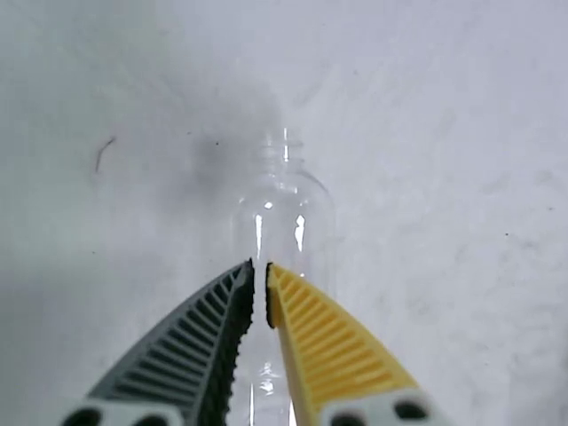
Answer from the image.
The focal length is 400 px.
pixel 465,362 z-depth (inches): 7.2
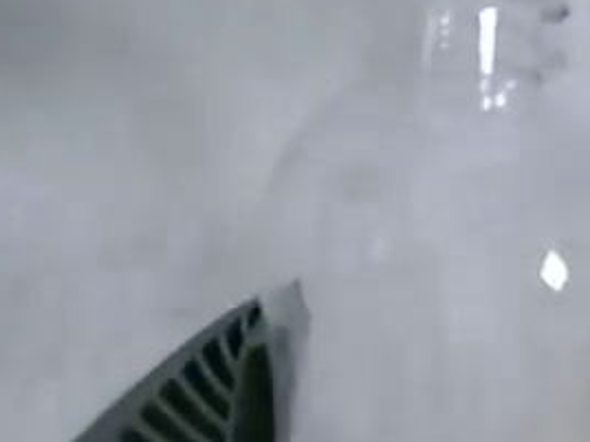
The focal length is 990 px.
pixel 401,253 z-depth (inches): 6.3
